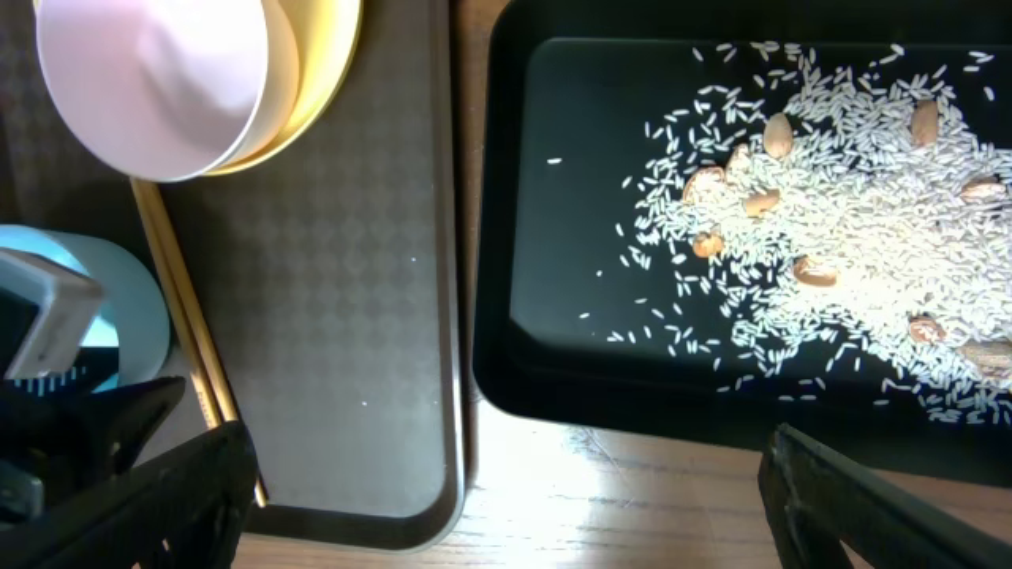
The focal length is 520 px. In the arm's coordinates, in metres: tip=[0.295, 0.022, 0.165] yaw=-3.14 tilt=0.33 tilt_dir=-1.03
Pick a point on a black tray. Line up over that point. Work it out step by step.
Black tray: at (595, 70)
Spot straight below the gripper: (561, 301)
Offset right in the picture ≈ 0.013 m
Offset up in the picture ≈ 0.112 m
Picture right, in the arm's axes = (cos(yaw), sin(yaw)) = (cos(-3.14), sin(-3.14)) = (-1.000, -0.002)
Picture up, in the arm's axes = (-sin(yaw), cos(yaw)) = (0.002, -1.000)
Move = offset right * picture right + offset up * picture up = 0.013 * (-1.000, -0.002) + 0.112 * (0.002, -1.000) = (-0.013, -0.112) m
Target = tip + move = (0.295, 0.022) + (-0.013, -0.112) = (0.282, -0.090) m
Length of the move = sqrt((-0.013)^2 + (-0.112)^2) = 0.113 m
Lined up before moving (within 0.02 m)? 0.113 >= 0.02, so no
